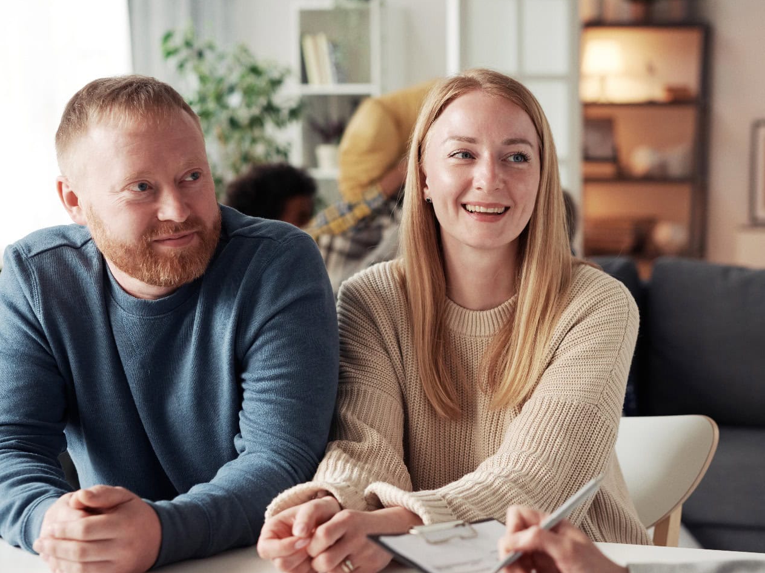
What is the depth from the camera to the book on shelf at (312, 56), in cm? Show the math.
Edge pixels: (306, 33), (315, 85)
Actual size across the view ≈ 27.0 cm
Size in pixels = √((315 - 306)² + (85 - 33)²) = 53 px
Focal length ≈ 970 px
Depth = focal length × actual size / size in pixels = 970 × 27.0 / 53 = 494.2 cm
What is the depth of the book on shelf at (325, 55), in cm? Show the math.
Edge pixels: (321, 32), (330, 84)
Actual size across the view ≈ 27.3 cm
Size in pixels = √((330 - 321)² + (84 - 32)²) = 53 px
Depth = focal length × actual size / size in pixels = 970 × 27.3 / 53 = 499.6 cm
